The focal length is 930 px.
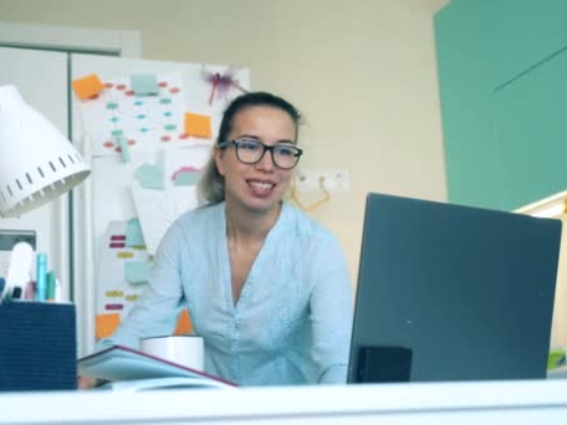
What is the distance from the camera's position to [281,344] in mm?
1984

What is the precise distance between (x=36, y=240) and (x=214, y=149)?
1.01 meters

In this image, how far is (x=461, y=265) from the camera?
1.24 meters

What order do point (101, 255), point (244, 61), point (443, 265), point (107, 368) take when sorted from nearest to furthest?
1. point (107, 368)
2. point (443, 265)
3. point (101, 255)
4. point (244, 61)

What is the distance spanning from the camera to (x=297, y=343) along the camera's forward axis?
201 centimetres

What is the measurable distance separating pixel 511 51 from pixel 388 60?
67 centimetres

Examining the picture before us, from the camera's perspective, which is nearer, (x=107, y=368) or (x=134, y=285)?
(x=107, y=368)

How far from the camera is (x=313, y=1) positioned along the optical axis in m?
3.80

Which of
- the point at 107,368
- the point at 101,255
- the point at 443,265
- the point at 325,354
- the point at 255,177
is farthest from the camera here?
the point at 101,255

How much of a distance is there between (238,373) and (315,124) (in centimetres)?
182

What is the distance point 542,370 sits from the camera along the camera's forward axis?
4.34 ft

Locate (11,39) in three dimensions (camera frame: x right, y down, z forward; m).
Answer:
(-0.98, -0.63, 3.34)

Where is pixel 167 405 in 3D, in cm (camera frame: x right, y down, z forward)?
(-9, 15, 72)

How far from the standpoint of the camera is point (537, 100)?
3.16 meters

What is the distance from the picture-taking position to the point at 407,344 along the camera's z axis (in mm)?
1187

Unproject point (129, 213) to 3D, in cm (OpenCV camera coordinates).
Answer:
(-51, 0, 305)

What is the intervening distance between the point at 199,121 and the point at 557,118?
1194mm

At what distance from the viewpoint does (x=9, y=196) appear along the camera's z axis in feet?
3.85

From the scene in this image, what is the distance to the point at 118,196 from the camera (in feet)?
10.0

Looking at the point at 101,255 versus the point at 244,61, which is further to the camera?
the point at 244,61

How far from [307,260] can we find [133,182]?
131 centimetres

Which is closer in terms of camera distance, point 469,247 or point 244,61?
point 469,247

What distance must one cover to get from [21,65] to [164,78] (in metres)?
0.48
